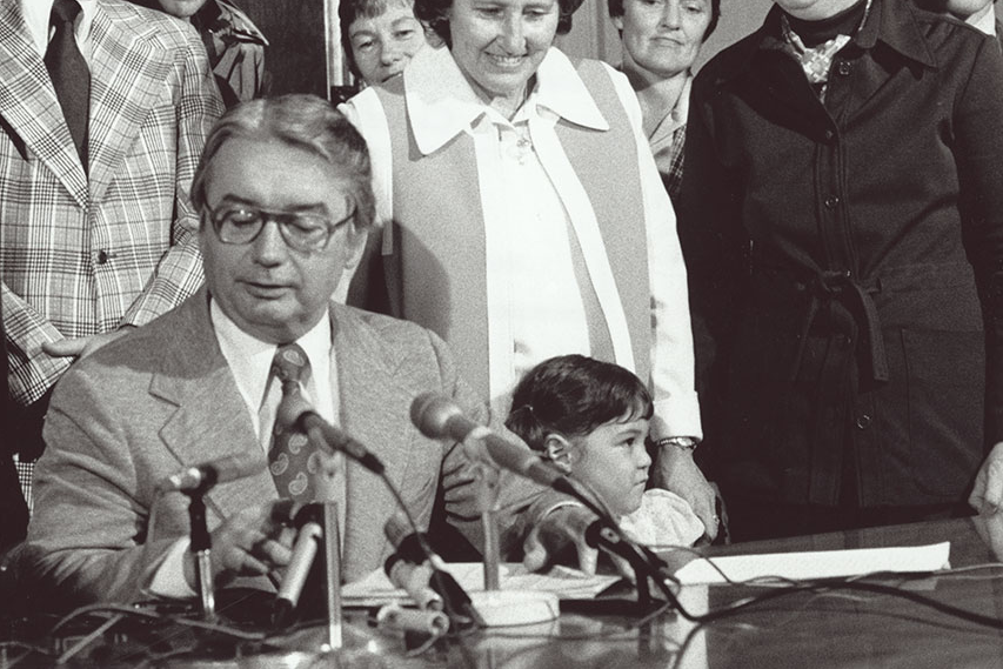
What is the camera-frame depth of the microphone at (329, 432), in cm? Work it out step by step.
Edges: (283, 401), (372, 474)
True size across the line of sight ≈ 12.0 cm
Size in the image = sqrt((372 - 283)^2 + (474 - 401)^2) = 115 px
Focal length ≈ 1940 px
Depth = focal length * true size / size in the image = 1940 * 12.0 / 115 = 202.4 cm
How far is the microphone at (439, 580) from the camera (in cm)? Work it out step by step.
Edges: (393, 514), (472, 625)
True size across the line of sight ≈ 15.9 cm
Size in the image = sqrt((472 - 393)^2 + (625 - 514)^2) = 136 px
Depth = focal length * true size / size in the image = 1940 * 15.9 / 136 = 226.8 cm
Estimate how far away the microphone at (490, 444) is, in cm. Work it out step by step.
Edges: (410, 403), (572, 484)
True size across the line of sight ≈ 19.5 cm
Size in the image = sqrt((572 - 410)^2 + (484 - 403)^2) = 181 px
Depth = focal length * true size / size in the image = 1940 * 19.5 / 181 = 209.0 cm
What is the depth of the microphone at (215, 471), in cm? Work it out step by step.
Edges: (166, 490), (265, 457)
True size across the line of sight ≈ 11.0 cm
Size in the image = sqrt((265 - 166)^2 + (490 - 457)^2) = 104 px
Depth = focal length * true size / size in the image = 1940 * 11.0 / 104 = 205.2 cm
